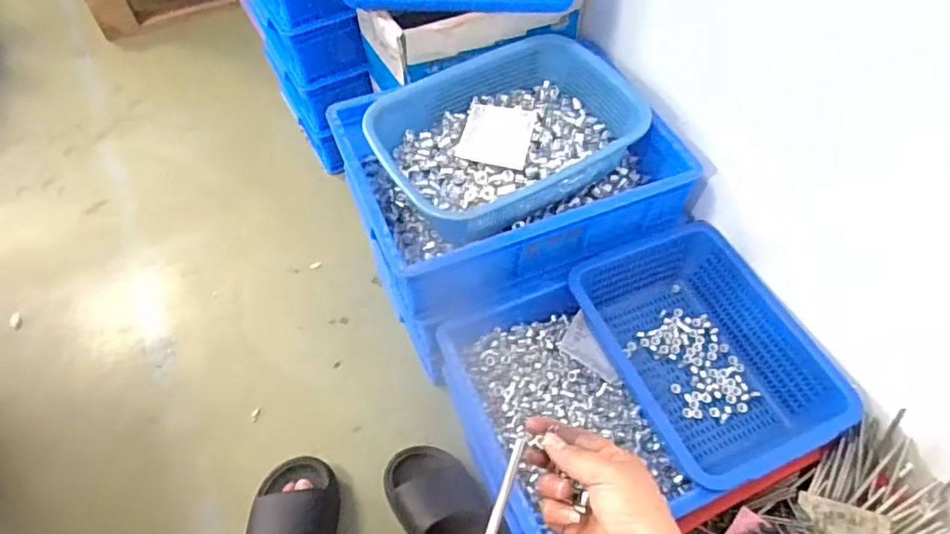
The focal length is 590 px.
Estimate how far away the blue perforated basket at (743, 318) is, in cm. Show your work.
Edge pixels: (645, 239), (789, 462)
True size ≈ 34.2 cm
Apparent size = √((789 - 645)² + (462 - 239)²) = 265 px
Depth = focal length · true size / apparent size = 590 · 34.2 / 265 = 76.1 cm
